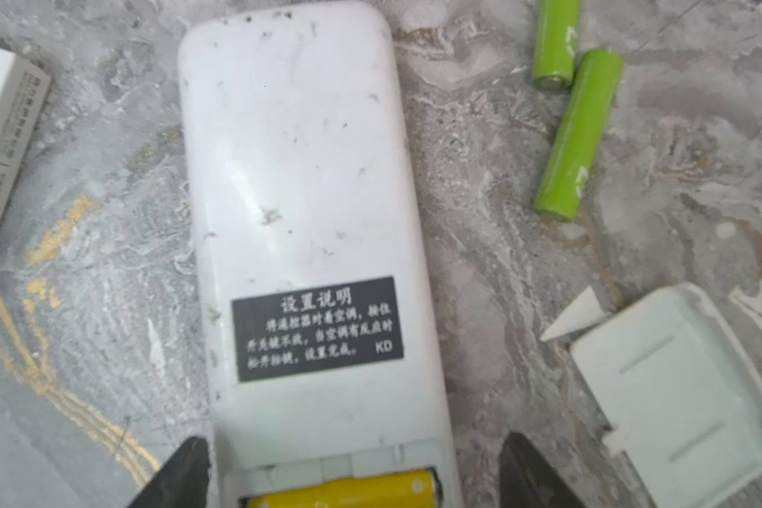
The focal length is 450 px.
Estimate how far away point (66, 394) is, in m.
0.116
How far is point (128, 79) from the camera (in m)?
0.125
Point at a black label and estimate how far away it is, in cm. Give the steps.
Position in the image: (301, 331)
Edges: (235, 341), (398, 316)
Span in the image = √((398 − 235)² + (341 − 316)²) = 165 px
Physical span ≈ 3.7 cm
Distance from the camera = focal length × physical span / span in the image = 450 × 3.7 / 165 = 10.1 cm
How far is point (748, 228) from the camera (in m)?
0.121
